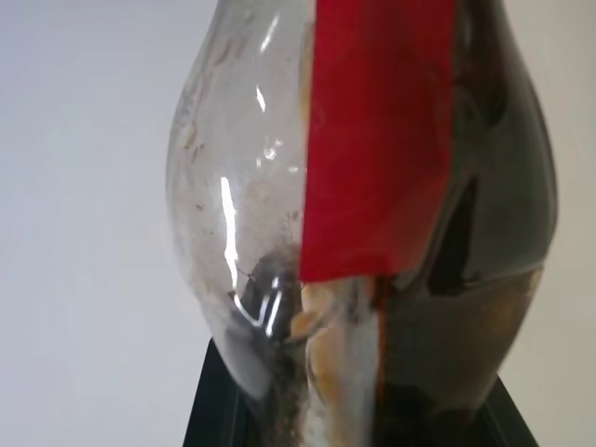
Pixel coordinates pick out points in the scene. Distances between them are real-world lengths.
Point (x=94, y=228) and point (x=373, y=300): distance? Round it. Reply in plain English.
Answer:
The distance is about 13 inches.
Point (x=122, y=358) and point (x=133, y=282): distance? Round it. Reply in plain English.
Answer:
The distance is about 3 inches.
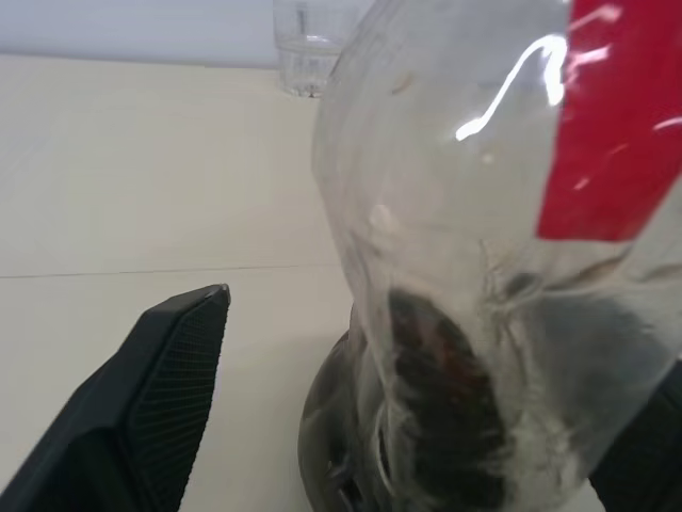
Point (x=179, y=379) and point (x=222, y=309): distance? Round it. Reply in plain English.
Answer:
The distance is about 1 inch.
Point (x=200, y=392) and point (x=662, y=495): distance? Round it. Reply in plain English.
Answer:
The distance is about 3 inches.
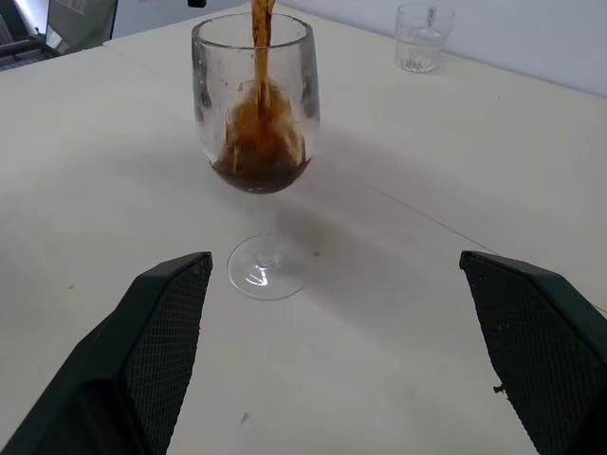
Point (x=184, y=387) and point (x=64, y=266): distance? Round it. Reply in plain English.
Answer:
The distance is about 11 inches.
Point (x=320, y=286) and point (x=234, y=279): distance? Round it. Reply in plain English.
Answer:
The distance is about 3 inches.
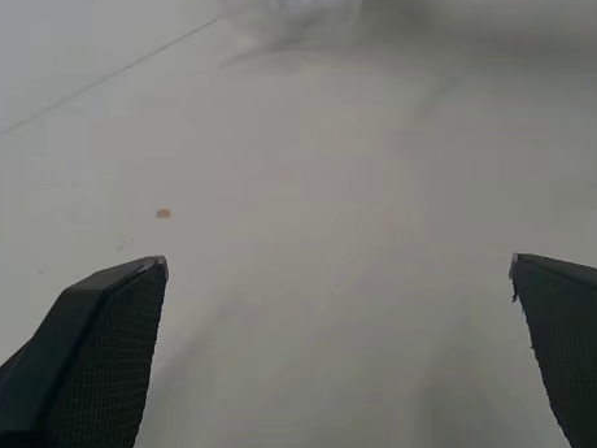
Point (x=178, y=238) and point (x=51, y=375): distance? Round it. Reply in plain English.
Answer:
The distance is about 5 inches.
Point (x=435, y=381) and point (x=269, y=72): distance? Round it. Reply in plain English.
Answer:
The distance is about 8 inches.
